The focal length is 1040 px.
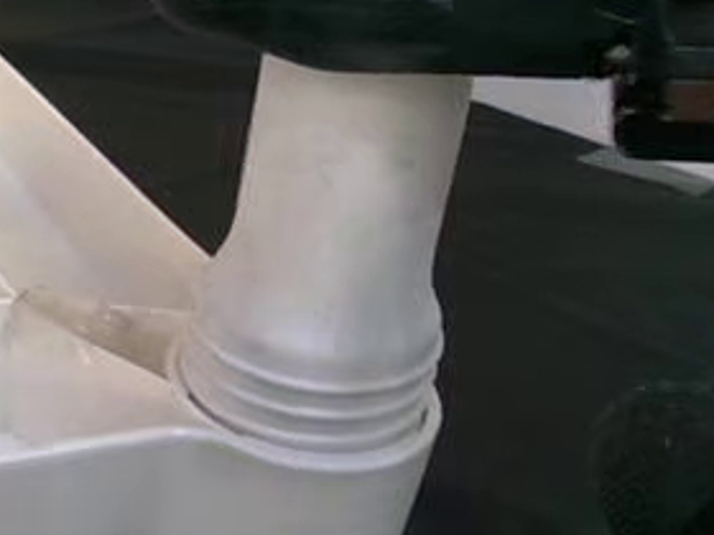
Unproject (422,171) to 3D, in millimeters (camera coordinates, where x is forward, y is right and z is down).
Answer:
(175, 10, -16)

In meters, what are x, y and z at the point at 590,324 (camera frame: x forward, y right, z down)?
(0.353, 0.075, 0.019)

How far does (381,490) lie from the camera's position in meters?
0.201

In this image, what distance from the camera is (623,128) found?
0.521 ft

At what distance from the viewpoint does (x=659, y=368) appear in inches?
13.29

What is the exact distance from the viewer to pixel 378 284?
18.6 cm

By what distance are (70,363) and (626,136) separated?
110 mm

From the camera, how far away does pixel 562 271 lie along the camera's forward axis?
0.389m

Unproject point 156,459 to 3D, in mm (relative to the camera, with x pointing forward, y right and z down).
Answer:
(184, -36, 35)

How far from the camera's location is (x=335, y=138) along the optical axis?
164mm

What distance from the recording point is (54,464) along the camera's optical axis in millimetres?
174

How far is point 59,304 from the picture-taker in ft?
0.694

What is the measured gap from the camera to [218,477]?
0.189 meters

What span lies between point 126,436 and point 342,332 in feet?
0.142

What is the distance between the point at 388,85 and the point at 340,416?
0.064 m
